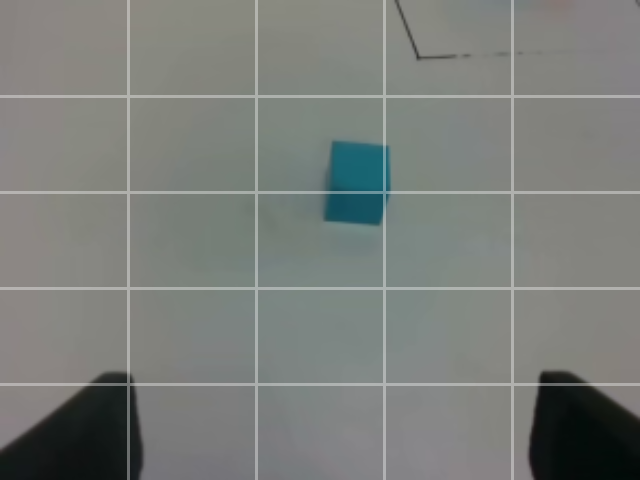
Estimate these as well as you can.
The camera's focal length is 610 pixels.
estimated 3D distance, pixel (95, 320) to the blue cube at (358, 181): 18.5 cm
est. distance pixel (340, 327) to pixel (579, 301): 15.9 cm
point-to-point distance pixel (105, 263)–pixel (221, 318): 8.6 cm
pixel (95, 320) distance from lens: 37.5 cm
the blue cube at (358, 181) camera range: 39.5 cm
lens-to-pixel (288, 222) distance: 42.3 cm
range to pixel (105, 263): 39.7 cm
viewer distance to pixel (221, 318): 38.0 cm
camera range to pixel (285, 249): 41.1 cm
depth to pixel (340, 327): 38.2 cm
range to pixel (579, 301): 40.2 cm
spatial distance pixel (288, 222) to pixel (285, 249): 2.2 cm
